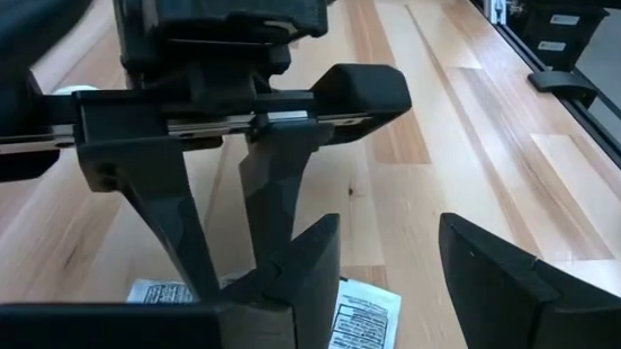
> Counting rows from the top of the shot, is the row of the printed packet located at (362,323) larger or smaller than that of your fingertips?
Larger.
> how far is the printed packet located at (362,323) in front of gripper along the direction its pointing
About 2.6 centimeters.
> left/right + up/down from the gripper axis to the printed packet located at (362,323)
0.9 centimeters to the left; 5.9 centimeters down.
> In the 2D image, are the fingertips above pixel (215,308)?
Yes.
